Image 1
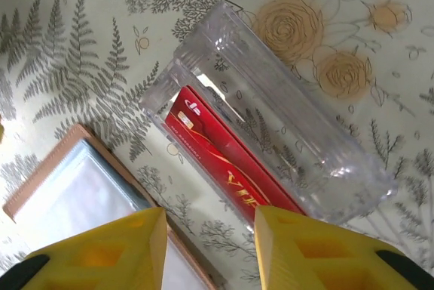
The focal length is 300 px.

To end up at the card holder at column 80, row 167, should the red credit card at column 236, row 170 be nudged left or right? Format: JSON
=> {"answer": "left"}
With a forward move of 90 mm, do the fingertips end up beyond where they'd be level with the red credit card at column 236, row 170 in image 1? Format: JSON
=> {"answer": true}
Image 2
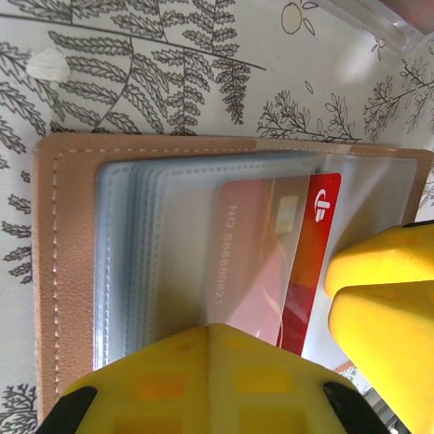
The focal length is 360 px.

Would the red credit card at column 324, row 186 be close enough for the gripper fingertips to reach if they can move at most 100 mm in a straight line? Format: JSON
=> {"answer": true}
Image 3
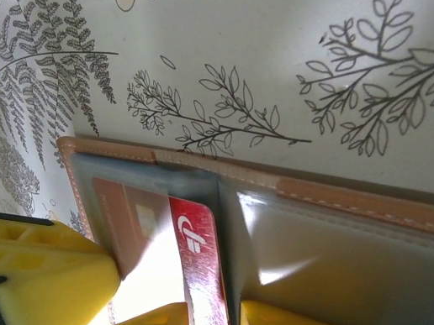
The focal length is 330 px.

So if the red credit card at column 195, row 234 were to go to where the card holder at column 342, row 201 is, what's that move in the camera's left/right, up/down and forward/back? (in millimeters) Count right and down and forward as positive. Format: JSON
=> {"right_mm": 31, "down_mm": -10, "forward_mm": -24}
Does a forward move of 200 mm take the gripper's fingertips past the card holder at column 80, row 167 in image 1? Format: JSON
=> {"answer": true}
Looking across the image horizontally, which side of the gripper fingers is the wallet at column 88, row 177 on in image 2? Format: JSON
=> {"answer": "left"}
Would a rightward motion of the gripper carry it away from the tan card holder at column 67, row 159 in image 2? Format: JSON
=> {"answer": true}
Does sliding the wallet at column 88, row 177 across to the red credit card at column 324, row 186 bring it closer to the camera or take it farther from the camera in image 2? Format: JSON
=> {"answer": "farther"}
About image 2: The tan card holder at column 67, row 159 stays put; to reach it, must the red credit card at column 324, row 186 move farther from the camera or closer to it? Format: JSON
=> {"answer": "closer"}
